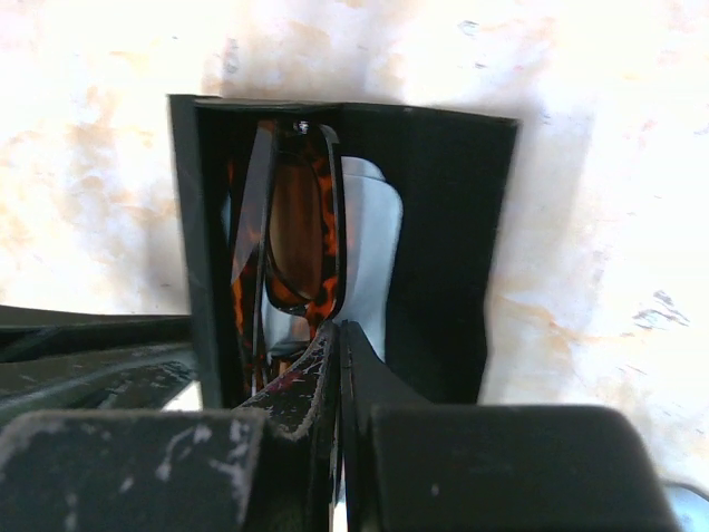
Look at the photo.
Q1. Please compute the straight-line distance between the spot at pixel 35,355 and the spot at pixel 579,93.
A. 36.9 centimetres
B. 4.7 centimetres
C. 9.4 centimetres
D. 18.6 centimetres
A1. D

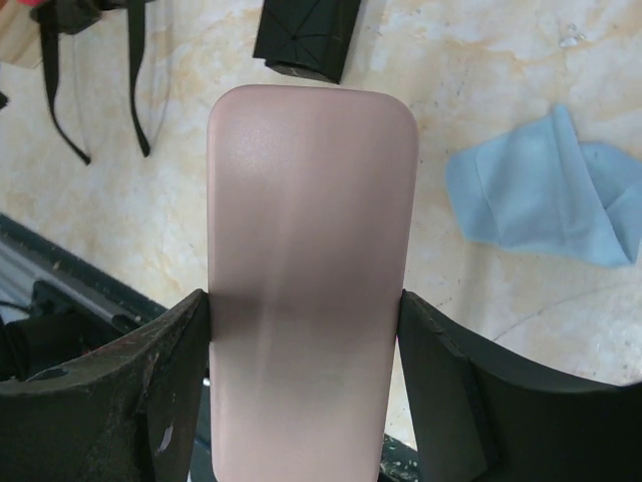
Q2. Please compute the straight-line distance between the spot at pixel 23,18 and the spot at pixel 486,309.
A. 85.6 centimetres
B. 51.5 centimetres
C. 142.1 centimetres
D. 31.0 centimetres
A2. B

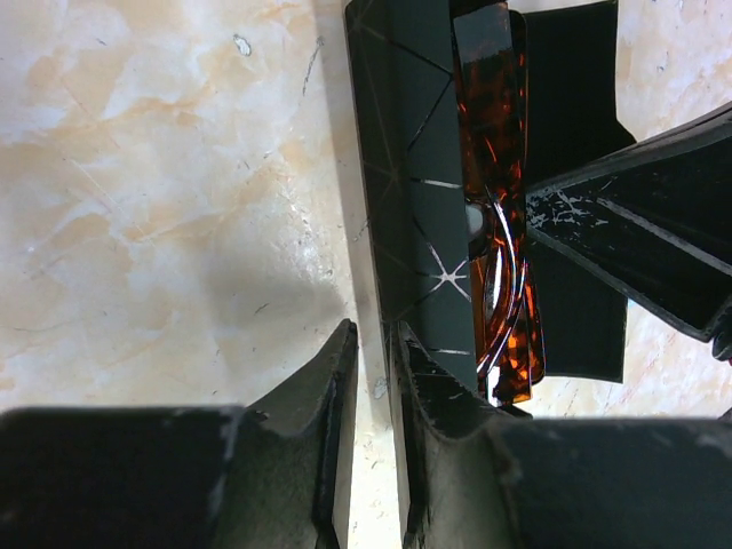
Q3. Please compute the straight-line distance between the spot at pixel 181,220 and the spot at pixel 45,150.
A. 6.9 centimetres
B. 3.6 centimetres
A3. B

